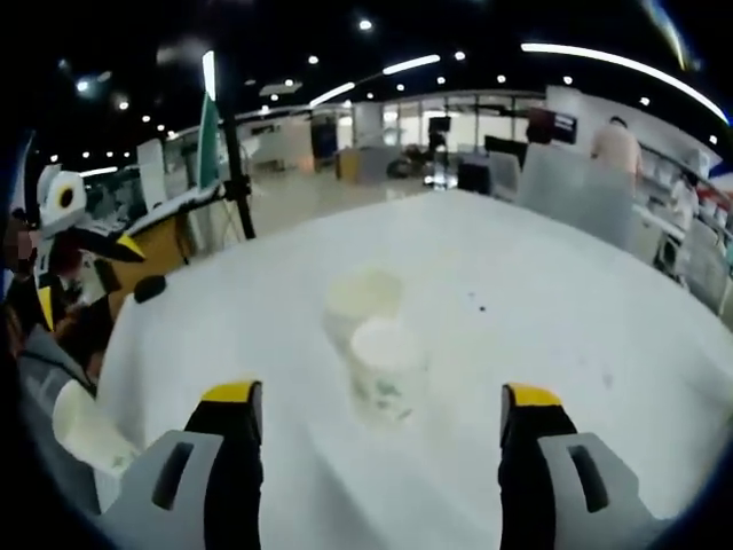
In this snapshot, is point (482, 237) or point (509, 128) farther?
point (509, 128)

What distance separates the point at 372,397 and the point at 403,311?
0.16 m

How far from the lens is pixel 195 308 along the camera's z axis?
1.038ft

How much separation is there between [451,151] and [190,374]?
210.97 inches

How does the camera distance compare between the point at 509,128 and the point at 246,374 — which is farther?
the point at 509,128

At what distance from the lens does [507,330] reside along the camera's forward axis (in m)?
0.26

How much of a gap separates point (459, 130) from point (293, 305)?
5477 millimetres

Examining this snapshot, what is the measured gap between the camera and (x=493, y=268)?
0.39 metres

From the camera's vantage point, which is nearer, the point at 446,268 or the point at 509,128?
the point at 446,268

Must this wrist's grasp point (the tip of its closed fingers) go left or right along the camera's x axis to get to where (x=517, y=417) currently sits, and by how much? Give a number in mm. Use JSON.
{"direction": "right", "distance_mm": 40}

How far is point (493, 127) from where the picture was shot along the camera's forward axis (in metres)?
3.98

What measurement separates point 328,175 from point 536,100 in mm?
4880

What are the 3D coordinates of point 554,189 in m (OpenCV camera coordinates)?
(0.603, -0.305, 0.630)

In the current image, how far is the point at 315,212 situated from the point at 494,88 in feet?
14.86

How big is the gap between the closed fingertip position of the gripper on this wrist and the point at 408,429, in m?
0.08

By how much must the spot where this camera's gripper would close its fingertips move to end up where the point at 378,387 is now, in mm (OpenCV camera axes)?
(-11, 15, 19)

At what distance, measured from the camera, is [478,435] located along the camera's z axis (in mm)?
159

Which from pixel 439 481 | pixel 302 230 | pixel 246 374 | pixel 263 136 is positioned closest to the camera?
pixel 439 481

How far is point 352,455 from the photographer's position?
15.4 centimetres

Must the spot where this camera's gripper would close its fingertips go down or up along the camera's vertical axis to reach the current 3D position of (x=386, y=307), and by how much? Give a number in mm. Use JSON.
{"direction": "up", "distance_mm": 33}

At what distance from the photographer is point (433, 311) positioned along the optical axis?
0.30m

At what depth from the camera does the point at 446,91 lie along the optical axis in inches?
159.12

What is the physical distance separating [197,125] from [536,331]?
6.48 metres

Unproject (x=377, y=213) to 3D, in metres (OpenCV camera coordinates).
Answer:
(-0.003, -0.180, 0.655)

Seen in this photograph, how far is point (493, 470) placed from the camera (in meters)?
0.13

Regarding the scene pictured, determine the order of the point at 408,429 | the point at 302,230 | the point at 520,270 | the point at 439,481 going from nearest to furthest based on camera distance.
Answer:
the point at 439,481, the point at 408,429, the point at 520,270, the point at 302,230

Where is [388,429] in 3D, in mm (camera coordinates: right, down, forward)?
(9, 125, 174)
